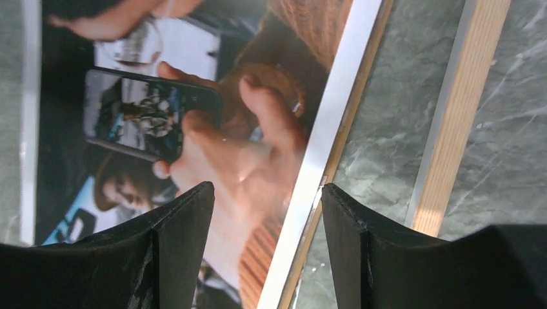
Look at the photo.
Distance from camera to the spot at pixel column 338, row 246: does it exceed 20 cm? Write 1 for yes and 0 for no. 0
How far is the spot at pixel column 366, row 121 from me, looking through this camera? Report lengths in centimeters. The depth is 18.8 cm.
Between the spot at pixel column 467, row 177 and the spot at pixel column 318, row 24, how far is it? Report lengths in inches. Close to 5.4 in.
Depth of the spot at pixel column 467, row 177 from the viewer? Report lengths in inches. It's 6.9 in away.
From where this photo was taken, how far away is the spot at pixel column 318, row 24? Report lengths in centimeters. Around 18.1 cm.
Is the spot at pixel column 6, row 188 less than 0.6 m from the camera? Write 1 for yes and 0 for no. 1
